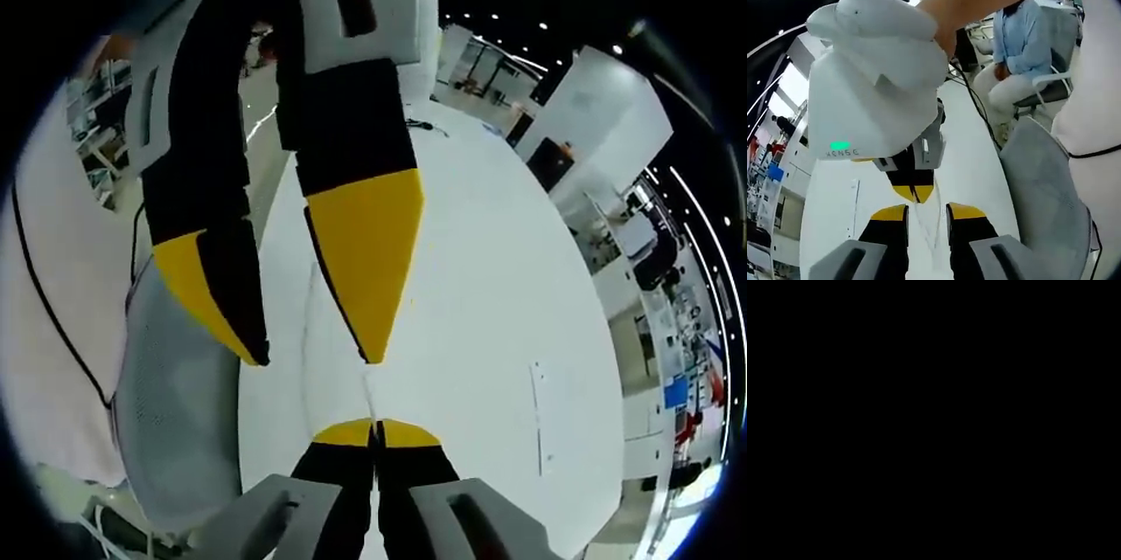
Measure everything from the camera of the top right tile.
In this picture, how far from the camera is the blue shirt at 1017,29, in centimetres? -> ~56.6 cm
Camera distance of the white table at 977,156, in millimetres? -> ~459 mm
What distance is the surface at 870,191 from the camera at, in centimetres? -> ~54.5 cm
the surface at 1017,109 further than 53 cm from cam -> Yes
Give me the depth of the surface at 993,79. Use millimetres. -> ~938 mm
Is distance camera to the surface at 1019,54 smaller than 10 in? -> No
